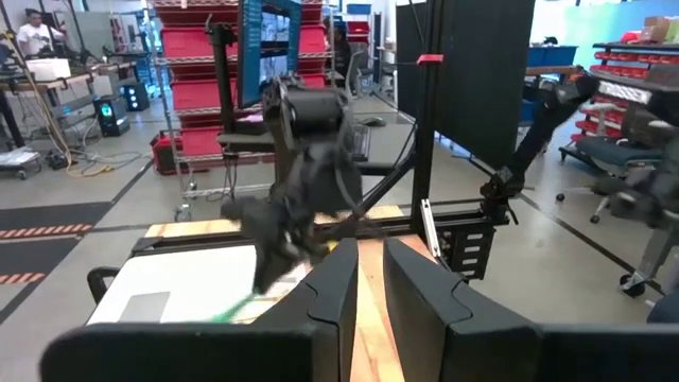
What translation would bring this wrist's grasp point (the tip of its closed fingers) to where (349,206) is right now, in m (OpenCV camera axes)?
(-0.002, -0.006, 0.277)

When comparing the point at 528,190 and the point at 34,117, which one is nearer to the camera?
the point at 528,190

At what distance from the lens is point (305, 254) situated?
430mm

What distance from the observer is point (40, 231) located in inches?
100.89

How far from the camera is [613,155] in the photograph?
8.264 feet

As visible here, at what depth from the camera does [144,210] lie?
2865 millimetres

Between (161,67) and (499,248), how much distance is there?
279.1cm

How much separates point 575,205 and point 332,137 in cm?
320.4

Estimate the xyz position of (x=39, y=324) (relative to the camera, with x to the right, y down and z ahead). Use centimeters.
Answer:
(-156.1, 66.9, 175.9)

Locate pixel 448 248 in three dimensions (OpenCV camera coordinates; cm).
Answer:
(30.7, 15.7, 99.7)

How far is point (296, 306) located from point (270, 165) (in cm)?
341.6

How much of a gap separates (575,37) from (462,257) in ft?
14.840

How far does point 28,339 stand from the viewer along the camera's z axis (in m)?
1.674

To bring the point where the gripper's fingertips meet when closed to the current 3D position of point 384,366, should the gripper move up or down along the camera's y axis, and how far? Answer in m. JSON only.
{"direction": "down", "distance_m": 0.271}

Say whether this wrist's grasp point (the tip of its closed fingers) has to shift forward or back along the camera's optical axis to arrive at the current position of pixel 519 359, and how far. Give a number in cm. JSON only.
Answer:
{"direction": "back", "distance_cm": 6.9}

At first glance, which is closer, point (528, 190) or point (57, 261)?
point (57, 261)

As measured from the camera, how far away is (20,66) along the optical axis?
350.0 cm

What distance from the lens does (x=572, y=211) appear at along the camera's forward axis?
2819 mm

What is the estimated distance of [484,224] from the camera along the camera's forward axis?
982 millimetres

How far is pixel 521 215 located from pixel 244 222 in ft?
9.219

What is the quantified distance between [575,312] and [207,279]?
75.60 inches

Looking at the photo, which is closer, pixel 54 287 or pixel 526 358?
pixel 526 358

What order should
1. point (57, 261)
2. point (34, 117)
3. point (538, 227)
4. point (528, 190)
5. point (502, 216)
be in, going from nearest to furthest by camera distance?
point (502, 216) → point (57, 261) → point (538, 227) → point (528, 190) → point (34, 117)

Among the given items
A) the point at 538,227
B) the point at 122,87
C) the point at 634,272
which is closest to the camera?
the point at 634,272

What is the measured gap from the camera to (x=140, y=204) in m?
2.985

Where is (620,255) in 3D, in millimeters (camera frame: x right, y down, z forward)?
(1853, 404, 2270)

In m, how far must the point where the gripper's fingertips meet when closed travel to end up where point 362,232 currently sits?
0.840
